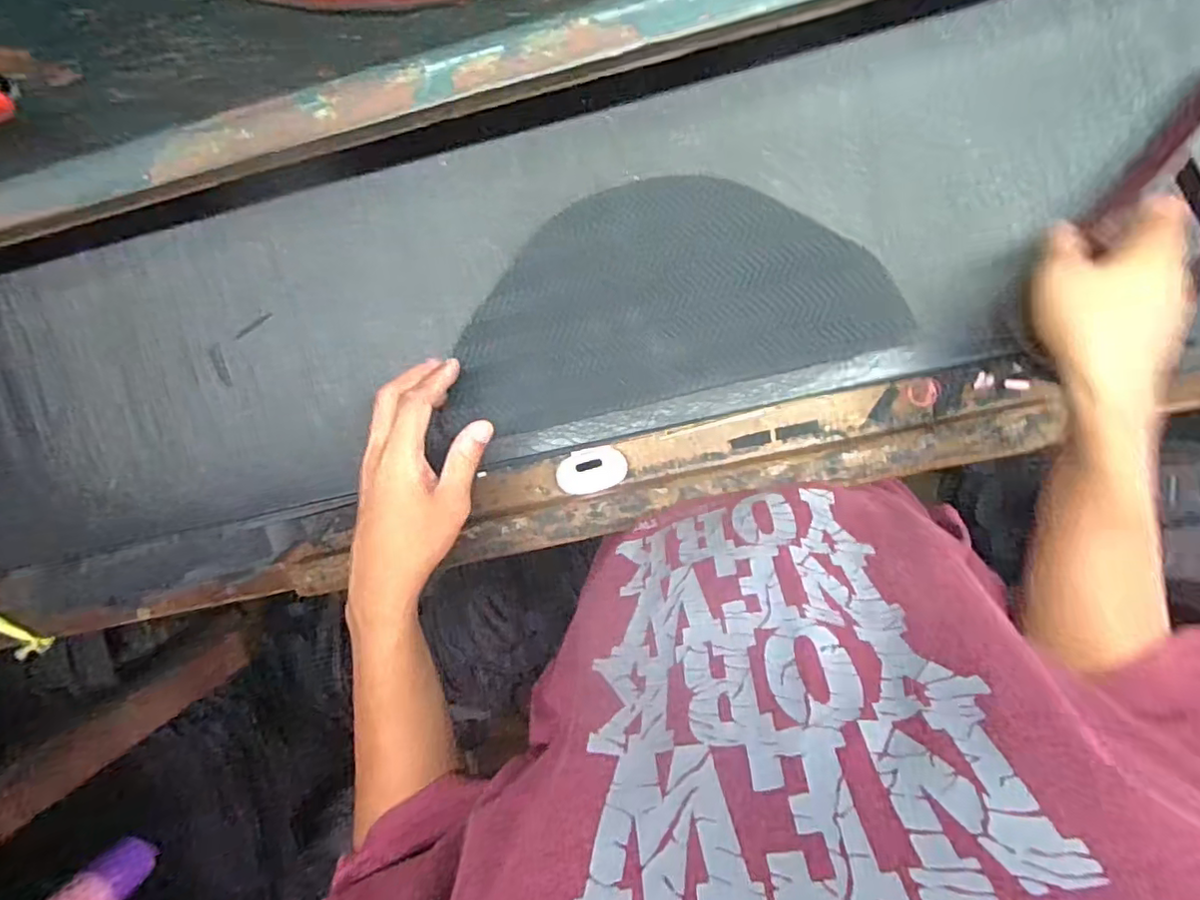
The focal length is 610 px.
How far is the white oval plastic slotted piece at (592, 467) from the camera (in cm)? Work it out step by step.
Opposite edges: (555, 478), (628, 463)
Real span: about 6.9 cm
Apparent span = sqrt((628 - 555)^2 + (478 - 463)^2) = 75 px
Distance from the camera = focal length * real span / apparent span = 610 * 6.9 / 75 = 56.1 cm
